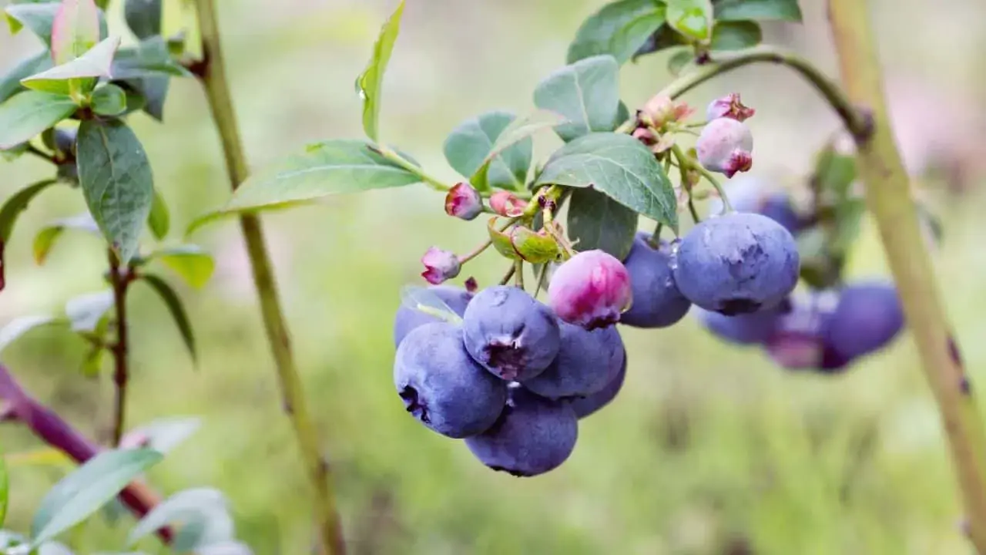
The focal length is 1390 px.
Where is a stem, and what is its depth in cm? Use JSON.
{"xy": [119, 344], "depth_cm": 22.8}
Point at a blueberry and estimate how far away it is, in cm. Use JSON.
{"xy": [736, 264], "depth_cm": 17.4}
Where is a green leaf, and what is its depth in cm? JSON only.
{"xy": [313, 179], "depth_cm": 17.5}
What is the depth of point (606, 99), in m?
0.180
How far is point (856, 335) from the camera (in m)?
0.286
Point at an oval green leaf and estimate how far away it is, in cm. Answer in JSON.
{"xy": [615, 174], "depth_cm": 16.2}
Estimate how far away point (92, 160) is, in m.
0.183
